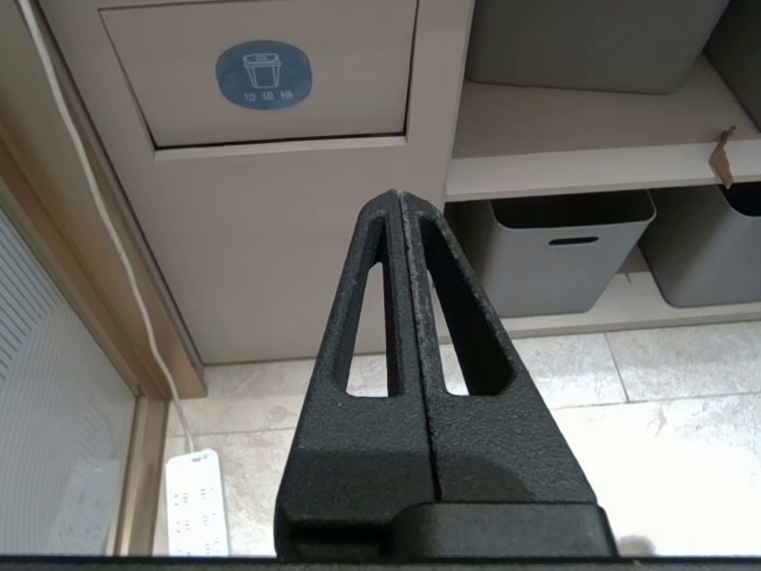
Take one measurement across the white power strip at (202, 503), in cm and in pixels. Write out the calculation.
Real size ~ 9.6 cm
Edge pixels: (166, 505), (224, 502)
Size in the image = sqrt((224 - 166)**2 + (505 - 502)**2) = 58 px
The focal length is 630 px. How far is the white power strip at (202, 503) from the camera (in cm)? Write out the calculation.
Depth = focal length * real size / size in the image = 630 * 9.6 / 58 = 104.3 cm
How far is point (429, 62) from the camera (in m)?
0.656
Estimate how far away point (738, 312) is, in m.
1.199
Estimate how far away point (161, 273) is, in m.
0.926
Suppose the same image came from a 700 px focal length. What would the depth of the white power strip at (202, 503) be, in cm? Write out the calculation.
Depth = focal length * real size / size in the image = 700 * 9.6 / 58 = 115.9 cm
